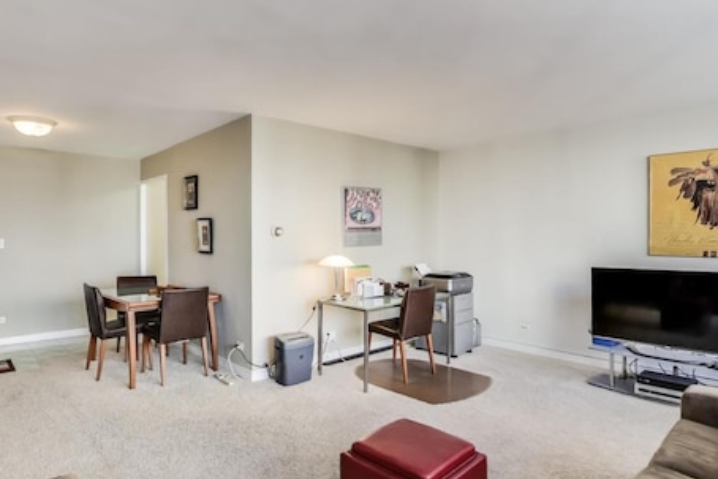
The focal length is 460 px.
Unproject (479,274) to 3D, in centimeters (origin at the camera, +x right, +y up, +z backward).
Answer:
(139, -42, -559)

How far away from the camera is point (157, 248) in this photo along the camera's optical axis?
6258 mm

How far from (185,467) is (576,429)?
8.22 ft

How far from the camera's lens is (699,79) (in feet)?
11.5

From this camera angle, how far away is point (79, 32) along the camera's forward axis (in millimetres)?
2349

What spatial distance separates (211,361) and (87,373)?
3.68ft

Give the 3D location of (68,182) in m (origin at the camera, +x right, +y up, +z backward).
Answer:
(-3.67, 0.72, -5.49)

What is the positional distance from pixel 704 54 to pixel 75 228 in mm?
6296

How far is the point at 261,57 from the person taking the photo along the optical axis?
9.13 feet

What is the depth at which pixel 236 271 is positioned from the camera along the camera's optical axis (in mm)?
4237

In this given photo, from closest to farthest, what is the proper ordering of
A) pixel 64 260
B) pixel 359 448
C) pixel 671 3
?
pixel 359 448, pixel 671 3, pixel 64 260

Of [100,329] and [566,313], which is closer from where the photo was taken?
[100,329]

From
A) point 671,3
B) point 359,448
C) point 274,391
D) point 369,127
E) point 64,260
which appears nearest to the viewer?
point 359,448

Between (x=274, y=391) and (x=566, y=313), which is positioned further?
(x=566, y=313)

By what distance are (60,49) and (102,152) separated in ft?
11.0

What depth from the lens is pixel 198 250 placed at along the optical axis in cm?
479

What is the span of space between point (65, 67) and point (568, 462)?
3847 millimetres

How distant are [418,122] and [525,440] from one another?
284 centimetres

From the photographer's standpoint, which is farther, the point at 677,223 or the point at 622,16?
the point at 677,223

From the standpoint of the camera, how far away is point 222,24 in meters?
2.34

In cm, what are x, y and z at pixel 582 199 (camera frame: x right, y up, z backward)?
(217, 38, -479)

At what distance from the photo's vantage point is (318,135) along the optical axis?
456 cm

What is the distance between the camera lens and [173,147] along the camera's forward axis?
531 cm
